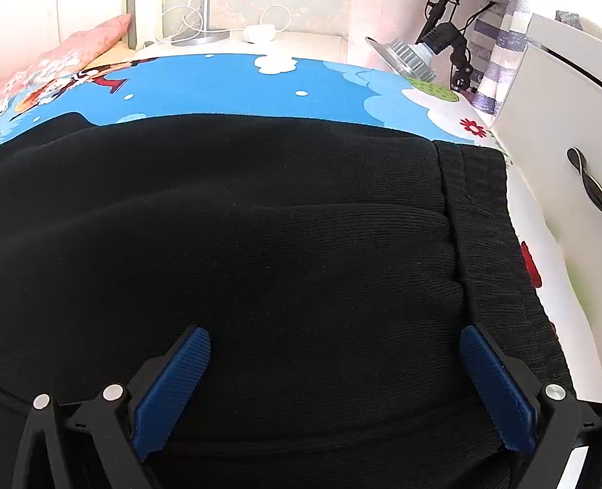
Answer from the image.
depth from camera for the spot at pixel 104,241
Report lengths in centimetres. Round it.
11 centimetres.
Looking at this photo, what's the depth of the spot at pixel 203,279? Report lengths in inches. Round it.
4 inches.
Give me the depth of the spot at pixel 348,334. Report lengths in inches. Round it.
4 inches.
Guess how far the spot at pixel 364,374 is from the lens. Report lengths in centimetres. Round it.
9 centimetres.
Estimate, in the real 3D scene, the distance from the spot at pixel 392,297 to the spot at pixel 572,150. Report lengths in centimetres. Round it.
23 centimetres.
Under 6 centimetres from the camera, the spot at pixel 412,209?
No.
